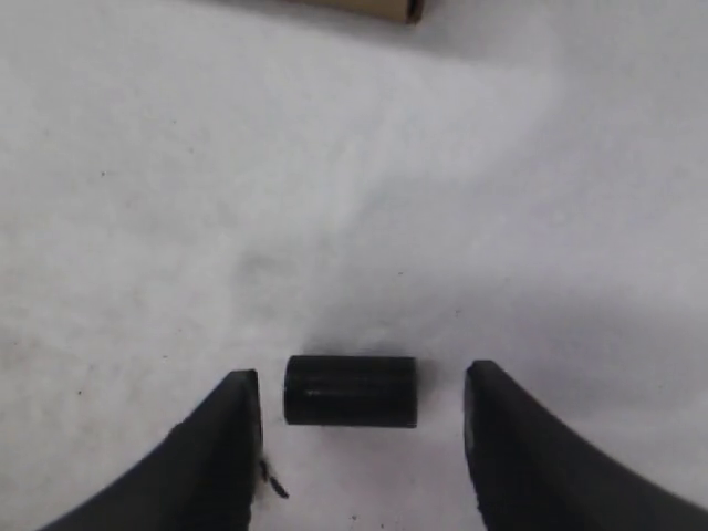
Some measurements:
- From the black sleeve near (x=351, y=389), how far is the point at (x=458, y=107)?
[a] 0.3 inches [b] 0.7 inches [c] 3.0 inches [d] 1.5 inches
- [c]
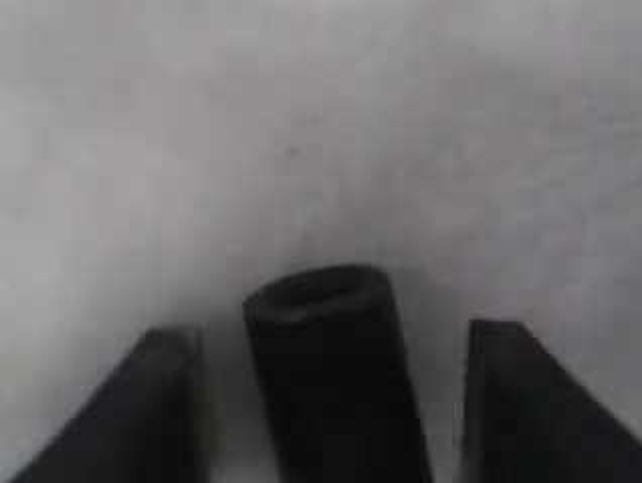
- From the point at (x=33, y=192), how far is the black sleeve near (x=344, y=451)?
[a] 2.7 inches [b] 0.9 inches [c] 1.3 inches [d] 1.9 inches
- [d]
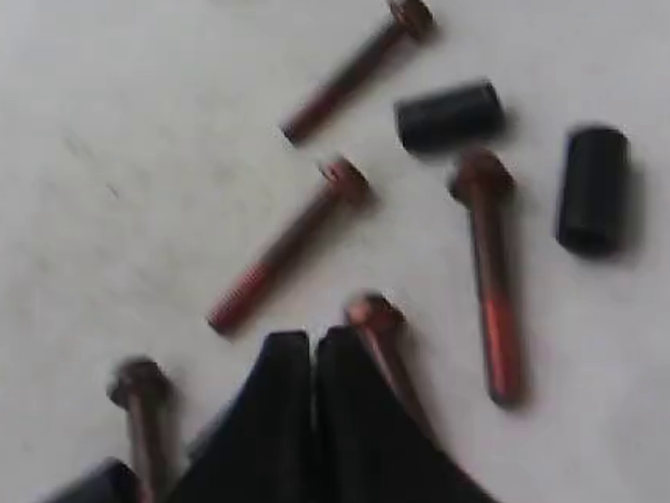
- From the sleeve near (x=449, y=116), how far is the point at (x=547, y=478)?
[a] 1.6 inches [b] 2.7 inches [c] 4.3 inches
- [c]
